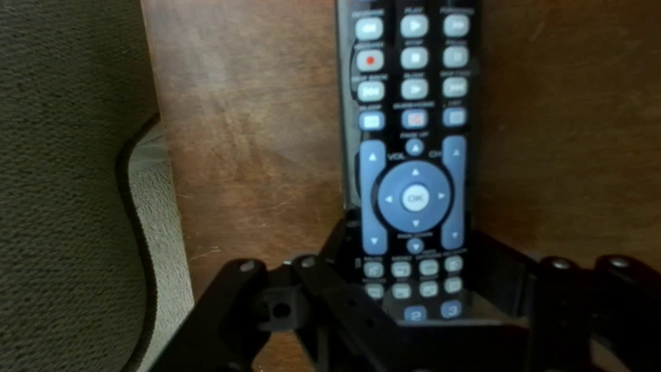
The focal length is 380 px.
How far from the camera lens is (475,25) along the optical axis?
13.6cm

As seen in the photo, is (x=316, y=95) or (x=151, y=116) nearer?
(x=316, y=95)

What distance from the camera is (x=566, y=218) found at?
0.560ft

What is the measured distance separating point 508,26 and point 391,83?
2.35 inches

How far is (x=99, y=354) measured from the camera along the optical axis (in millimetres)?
190

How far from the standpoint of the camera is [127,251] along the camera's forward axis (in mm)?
223

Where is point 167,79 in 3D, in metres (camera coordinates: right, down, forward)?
(-0.078, -0.052, 0.179)

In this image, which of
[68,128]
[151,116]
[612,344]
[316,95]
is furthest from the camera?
[151,116]

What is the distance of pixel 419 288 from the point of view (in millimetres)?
152

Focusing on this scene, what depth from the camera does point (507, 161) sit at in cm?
16.8

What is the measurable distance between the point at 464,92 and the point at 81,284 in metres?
0.193

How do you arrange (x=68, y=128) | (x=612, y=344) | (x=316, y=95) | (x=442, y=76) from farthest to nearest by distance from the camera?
1. (x=68, y=128)
2. (x=316, y=95)
3. (x=442, y=76)
4. (x=612, y=344)

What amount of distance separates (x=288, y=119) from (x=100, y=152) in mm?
121

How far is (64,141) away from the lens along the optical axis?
0.621ft

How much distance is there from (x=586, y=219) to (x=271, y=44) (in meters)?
0.161

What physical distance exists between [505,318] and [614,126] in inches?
4.55

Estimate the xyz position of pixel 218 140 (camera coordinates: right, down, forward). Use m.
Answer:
(-0.056, -0.023, 0.184)

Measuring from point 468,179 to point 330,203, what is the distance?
6.7 cm

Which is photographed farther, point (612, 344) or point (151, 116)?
point (151, 116)

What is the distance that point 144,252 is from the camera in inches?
9.70

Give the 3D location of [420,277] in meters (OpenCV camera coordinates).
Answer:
(0.035, 0.035, 0.151)

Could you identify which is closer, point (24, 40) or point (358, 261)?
point (358, 261)

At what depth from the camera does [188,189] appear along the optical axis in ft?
0.631
